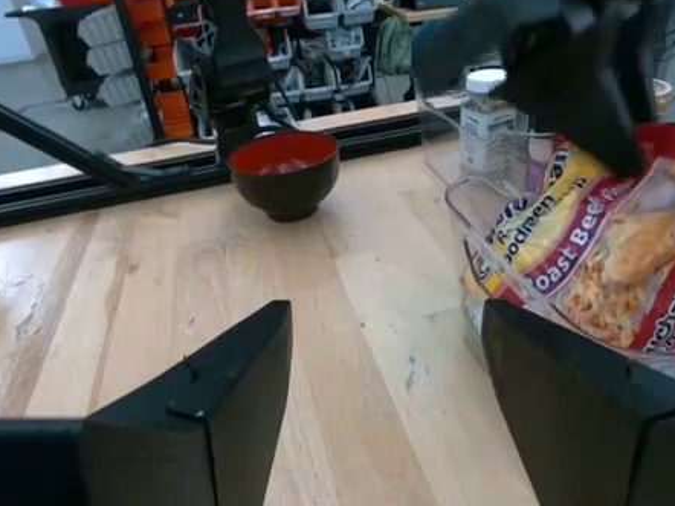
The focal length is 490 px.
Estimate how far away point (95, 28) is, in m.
2.400
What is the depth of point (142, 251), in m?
0.494
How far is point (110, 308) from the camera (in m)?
0.419
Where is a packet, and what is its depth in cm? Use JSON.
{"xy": [619, 246], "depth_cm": 20.9}
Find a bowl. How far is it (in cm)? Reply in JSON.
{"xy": [263, 162], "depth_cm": 53.9}
